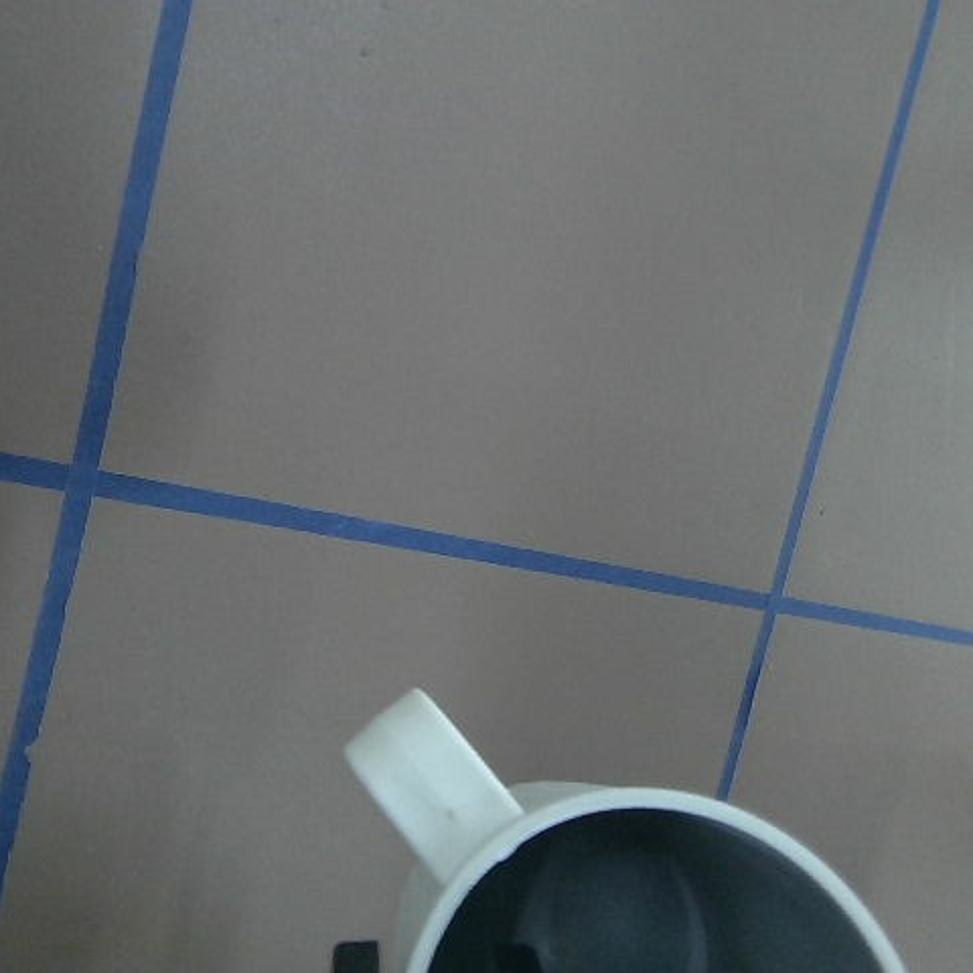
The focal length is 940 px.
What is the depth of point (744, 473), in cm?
51.0
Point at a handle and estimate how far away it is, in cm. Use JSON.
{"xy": [426, 779], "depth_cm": 17.9}
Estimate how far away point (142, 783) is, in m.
0.374
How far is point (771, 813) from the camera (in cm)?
56.7
